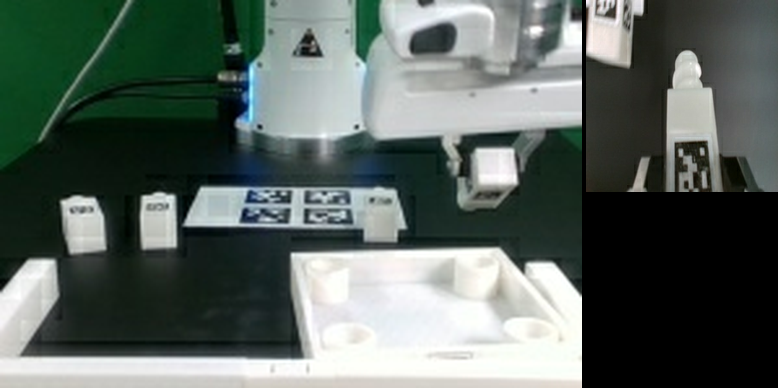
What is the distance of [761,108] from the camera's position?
0.163 metres

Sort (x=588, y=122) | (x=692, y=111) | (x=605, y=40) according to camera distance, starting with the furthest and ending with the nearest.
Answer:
1. (x=588, y=122)
2. (x=605, y=40)
3. (x=692, y=111)

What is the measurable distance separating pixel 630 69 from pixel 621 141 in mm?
46

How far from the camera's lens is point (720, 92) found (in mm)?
160

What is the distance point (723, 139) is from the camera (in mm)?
160

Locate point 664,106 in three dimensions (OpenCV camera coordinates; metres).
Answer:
(-0.022, 0.008, 0.156)

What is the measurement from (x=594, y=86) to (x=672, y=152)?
0.398 ft

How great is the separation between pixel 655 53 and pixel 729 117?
0.096 meters

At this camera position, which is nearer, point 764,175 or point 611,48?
point 611,48

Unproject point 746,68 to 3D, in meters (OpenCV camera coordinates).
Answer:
(0.075, -0.018, 0.161)

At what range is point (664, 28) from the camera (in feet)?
0.511

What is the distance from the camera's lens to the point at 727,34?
0.160 metres

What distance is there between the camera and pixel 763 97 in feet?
0.534

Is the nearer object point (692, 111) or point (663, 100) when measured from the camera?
point (692, 111)

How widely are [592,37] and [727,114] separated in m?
0.146

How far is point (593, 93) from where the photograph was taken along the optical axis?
15.2 centimetres

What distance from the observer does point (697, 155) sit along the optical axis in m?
0.077

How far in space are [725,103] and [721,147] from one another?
0.098 ft

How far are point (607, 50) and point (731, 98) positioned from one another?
13.3cm

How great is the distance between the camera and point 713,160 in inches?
3.02

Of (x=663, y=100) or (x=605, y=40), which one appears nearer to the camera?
(x=605, y=40)

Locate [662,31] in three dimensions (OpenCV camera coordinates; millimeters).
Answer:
(-24, -41, 156)

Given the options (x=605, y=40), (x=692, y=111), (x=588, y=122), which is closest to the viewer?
(x=692, y=111)
